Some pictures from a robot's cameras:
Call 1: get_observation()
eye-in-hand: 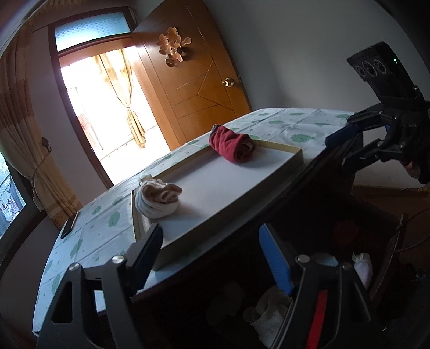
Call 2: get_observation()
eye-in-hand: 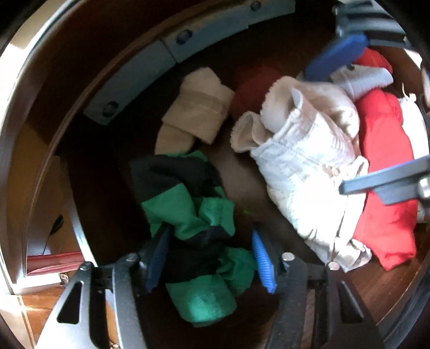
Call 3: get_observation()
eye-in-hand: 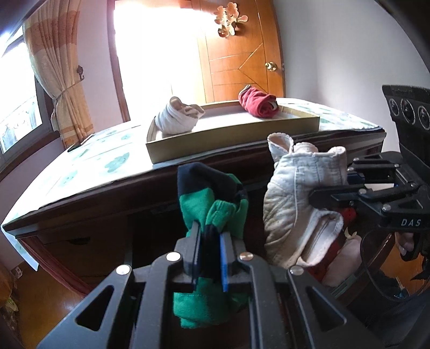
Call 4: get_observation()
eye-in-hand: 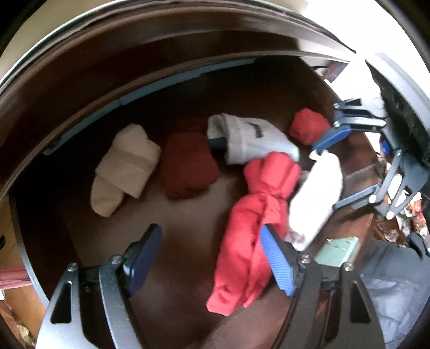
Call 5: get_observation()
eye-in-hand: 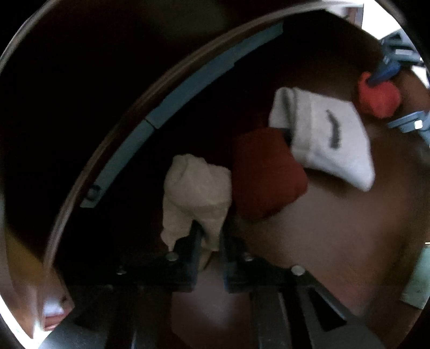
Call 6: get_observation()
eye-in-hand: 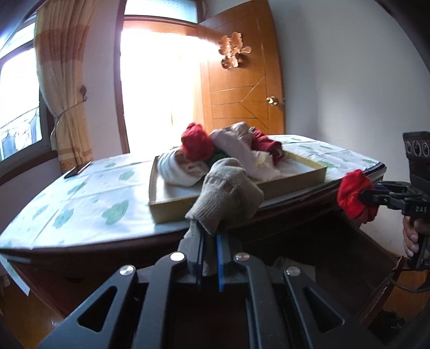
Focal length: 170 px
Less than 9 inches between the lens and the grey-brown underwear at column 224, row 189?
yes

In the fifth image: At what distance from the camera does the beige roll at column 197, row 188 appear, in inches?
It's about 3.8 inches away.

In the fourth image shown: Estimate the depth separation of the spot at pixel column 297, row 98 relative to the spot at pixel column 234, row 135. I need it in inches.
I'd say 2.8 inches.

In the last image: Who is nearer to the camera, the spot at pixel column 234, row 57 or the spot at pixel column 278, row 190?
The spot at pixel column 278, row 190 is nearer the lens.

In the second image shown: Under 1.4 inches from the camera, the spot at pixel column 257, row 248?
no

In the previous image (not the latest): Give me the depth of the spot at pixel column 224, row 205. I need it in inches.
The depth is 3.9 inches.

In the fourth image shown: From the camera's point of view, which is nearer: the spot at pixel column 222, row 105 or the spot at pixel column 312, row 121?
The spot at pixel column 312, row 121, by the look of it.

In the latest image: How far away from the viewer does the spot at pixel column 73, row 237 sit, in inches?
Depth: 5.2 inches.

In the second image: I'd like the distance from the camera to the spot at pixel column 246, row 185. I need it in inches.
Close to 4.1 inches.

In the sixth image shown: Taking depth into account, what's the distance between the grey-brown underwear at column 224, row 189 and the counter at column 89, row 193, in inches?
Estimated: 10.6 inches.

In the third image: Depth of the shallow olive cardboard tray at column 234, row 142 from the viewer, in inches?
I'd say 7.3 inches.

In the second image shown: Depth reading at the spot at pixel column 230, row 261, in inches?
Estimated at 3.3 inches.

